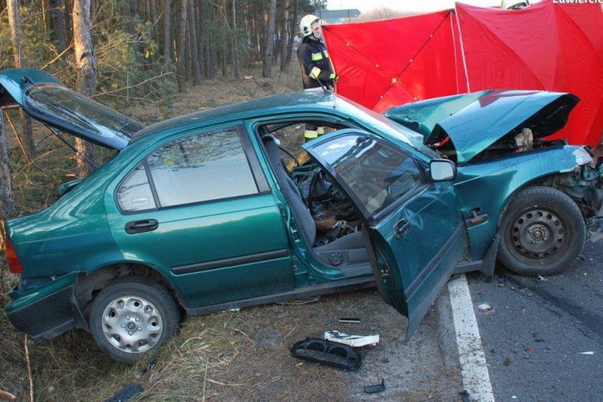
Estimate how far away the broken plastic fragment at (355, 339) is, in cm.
366.6
